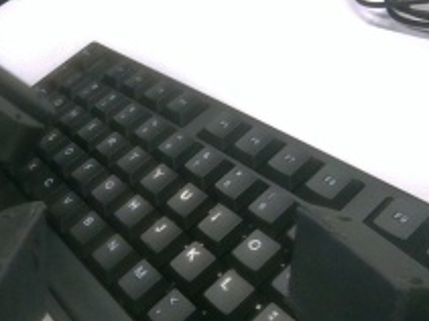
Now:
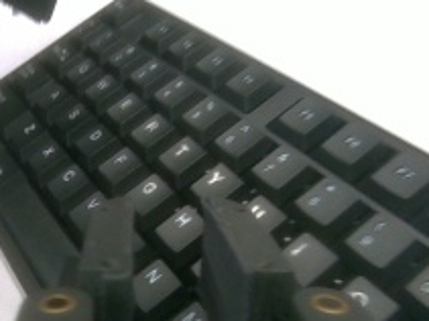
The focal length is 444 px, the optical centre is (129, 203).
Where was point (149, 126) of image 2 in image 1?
[109, 141]
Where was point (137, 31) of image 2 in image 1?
[99, 71]
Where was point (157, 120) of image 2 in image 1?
[115, 136]
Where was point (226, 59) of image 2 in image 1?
[167, 88]
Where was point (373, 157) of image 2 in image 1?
[270, 149]
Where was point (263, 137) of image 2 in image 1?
[193, 142]
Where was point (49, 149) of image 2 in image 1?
[33, 164]
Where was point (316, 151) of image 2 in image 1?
[230, 149]
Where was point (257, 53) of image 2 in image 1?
[196, 84]
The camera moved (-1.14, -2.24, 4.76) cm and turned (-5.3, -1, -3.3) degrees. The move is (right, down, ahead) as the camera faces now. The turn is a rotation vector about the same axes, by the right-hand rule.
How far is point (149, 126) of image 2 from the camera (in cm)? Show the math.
Same point in image 1: (109, 141)
Lens distortion: small
With the camera's turn undone = (109, 141) rotated by (5.3, 1, 3.3) degrees = (121, 98)
Shift in x = 121 - 149 = -28 px
Pixels from centre = 121 - 129 = -8 px
Depth = (focal length * move right - pixels from centre * move ahead) / shift = (444 * (-1.14) - (-8) * 4.76) / (-28) = (-506.16 - (-38.08)) / (-28) = -468.08 / (-28) = 16.7 cm
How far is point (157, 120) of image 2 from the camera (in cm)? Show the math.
Same point in image 1: (115, 136)
Lens distortion: small
With the camera's turn undone = (115, 136) rotated by (5.3, 1, 3.3) degrees = (128, 93)
Shift in x = 128 - 157 = -29 px
Pixels from centre = 128 - 129 = -1 px
Depth = (focal length * move right - pixels from centre * move ahead) / shift = (444 * (-1.14) - (-1) * 4.76) / (-29) = (-506.16 - (-4.76)) / (-29) = -501.4 / (-29) = 17.3 cm
